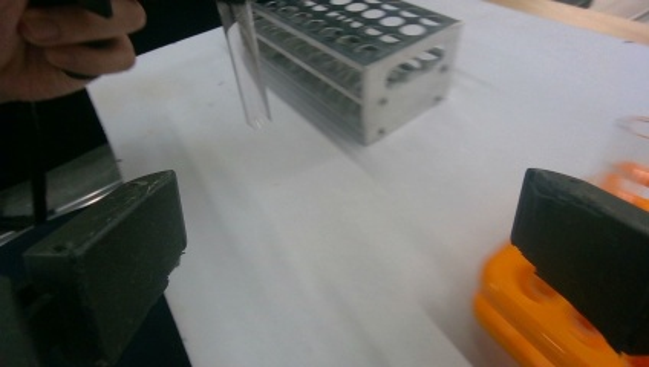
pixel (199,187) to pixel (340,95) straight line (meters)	0.143
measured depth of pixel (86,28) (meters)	0.184
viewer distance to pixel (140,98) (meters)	0.380
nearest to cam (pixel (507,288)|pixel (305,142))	pixel (507,288)
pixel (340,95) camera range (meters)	0.290
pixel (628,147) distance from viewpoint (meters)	0.254
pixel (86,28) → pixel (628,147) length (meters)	0.378
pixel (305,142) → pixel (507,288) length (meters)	0.199
